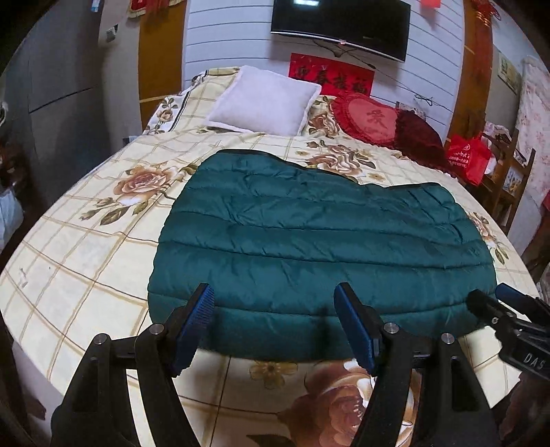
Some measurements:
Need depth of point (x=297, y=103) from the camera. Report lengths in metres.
The camera is 0.76 m from point (x=297, y=103).
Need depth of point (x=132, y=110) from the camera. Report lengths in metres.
The camera is 1.04 m from point (x=132, y=110).
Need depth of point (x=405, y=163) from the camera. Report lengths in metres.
The camera is 0.70 m from point (x=405, y=163).
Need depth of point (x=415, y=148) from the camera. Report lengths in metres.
The camera is 0.92 m from point (x=415, y=148).
